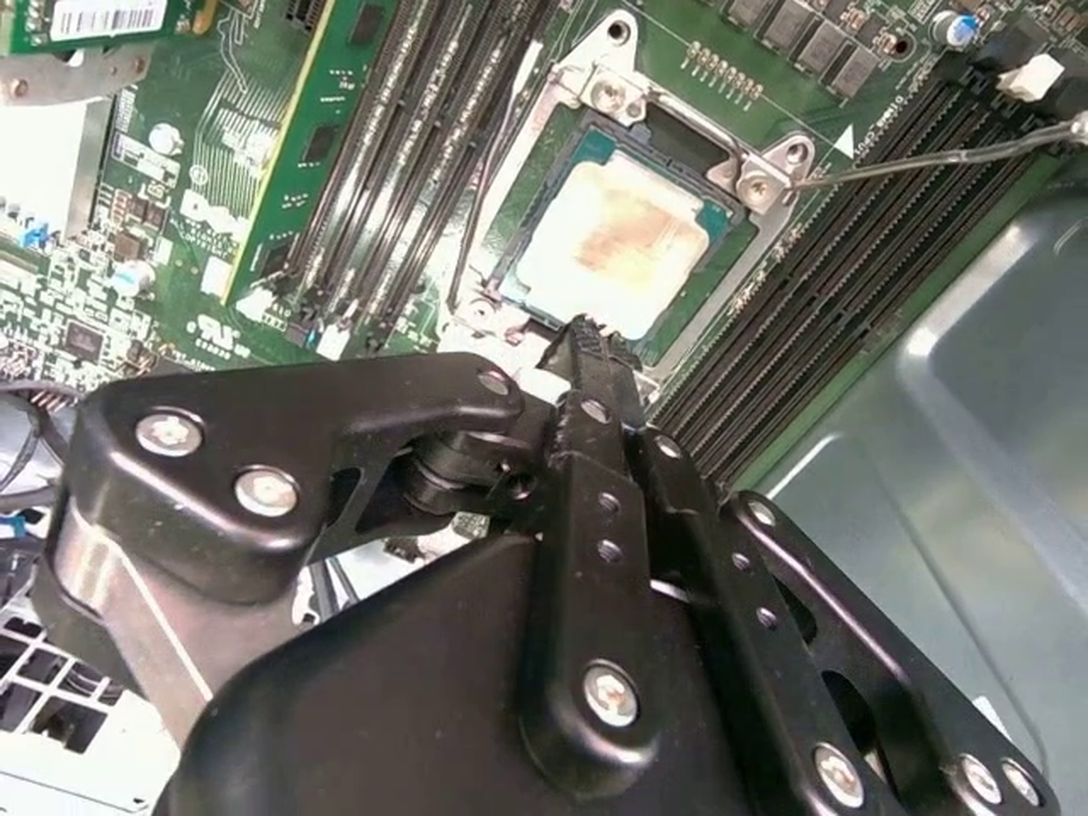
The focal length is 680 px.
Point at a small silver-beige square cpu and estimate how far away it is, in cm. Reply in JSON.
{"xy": [612, 237], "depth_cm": 18.4}
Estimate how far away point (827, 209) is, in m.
0.184
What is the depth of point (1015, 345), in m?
0.172
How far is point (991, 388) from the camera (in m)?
0.172
